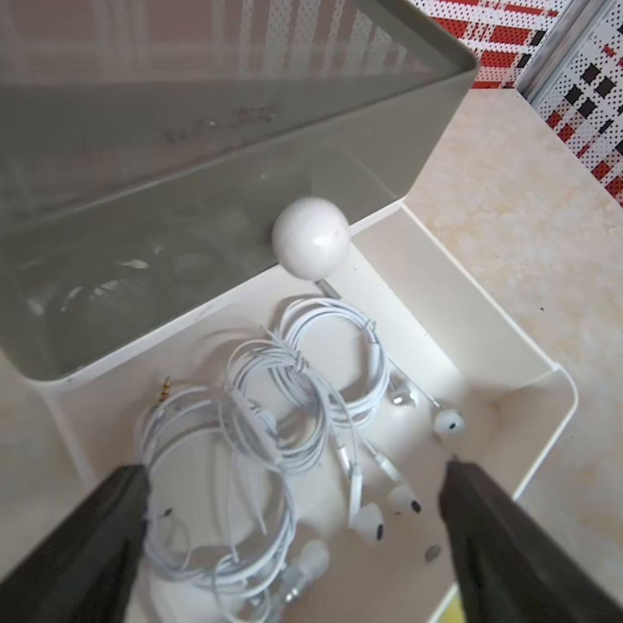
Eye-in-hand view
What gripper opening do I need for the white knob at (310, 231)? I'd estimate 2.7 centimetres.
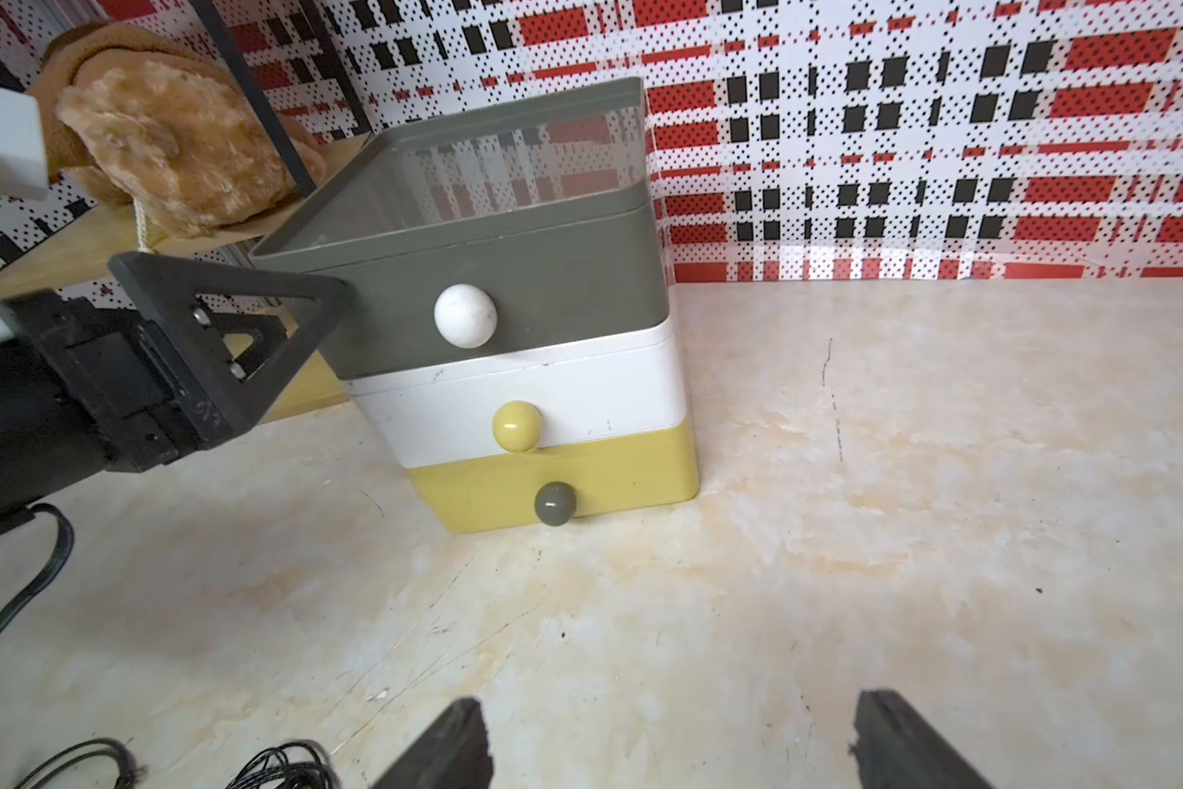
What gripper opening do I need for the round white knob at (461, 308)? I'd estimate 3.0 centimetres.
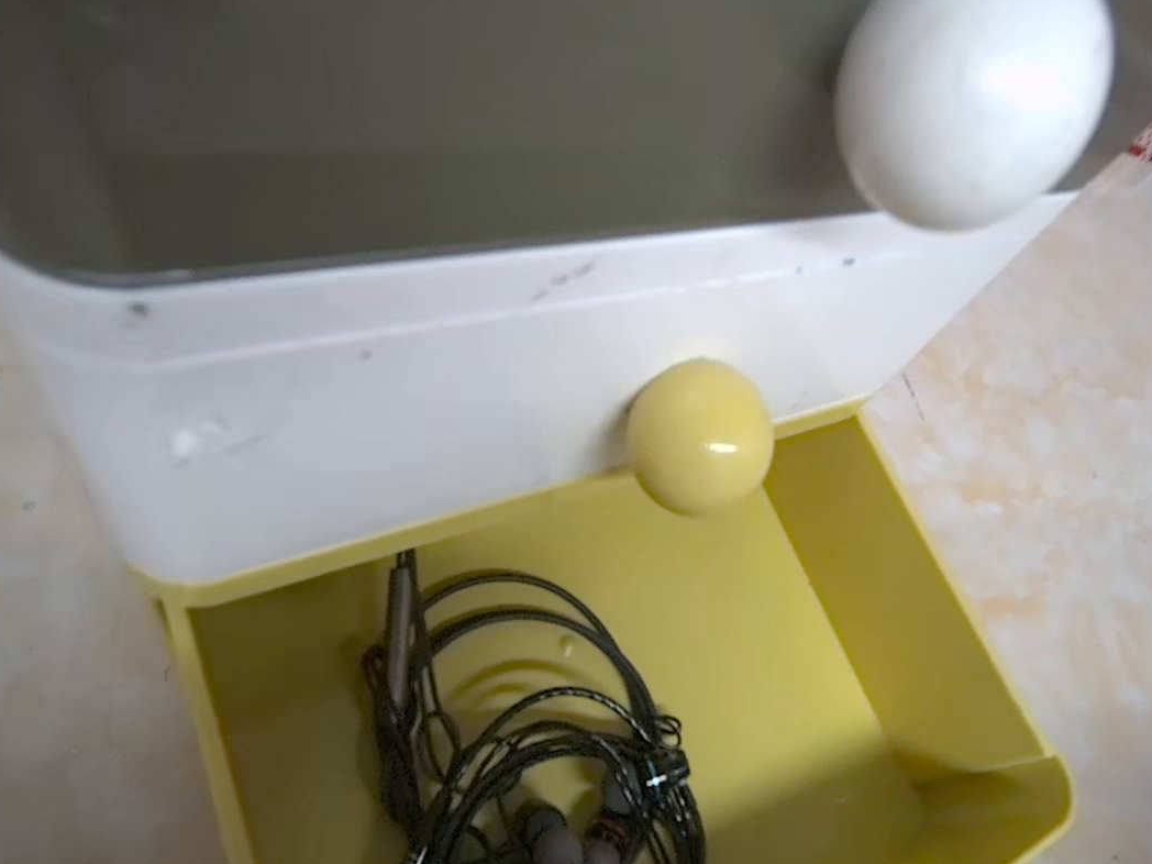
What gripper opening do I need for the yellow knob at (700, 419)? I'd estimate 2.7 centimetres.
